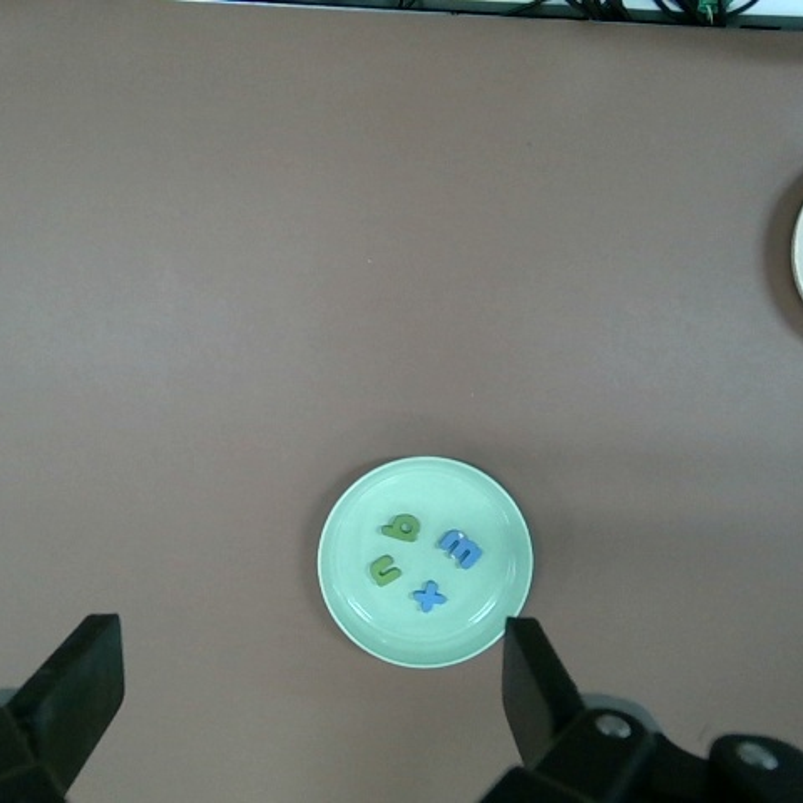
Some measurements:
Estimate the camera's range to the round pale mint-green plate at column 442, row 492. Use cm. Depth: 62.3 centimeters.
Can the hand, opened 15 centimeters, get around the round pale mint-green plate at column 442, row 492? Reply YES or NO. NO
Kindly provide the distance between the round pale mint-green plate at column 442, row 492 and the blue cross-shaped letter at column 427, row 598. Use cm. approx 10.2 centimeters
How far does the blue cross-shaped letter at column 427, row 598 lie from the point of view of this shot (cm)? 62.1 centimeters, roughly.
